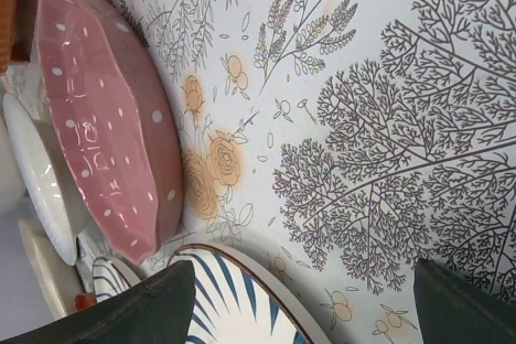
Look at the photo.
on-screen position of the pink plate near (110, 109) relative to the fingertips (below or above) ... above
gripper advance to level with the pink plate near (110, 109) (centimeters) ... 17
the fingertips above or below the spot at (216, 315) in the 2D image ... above
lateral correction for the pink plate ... left
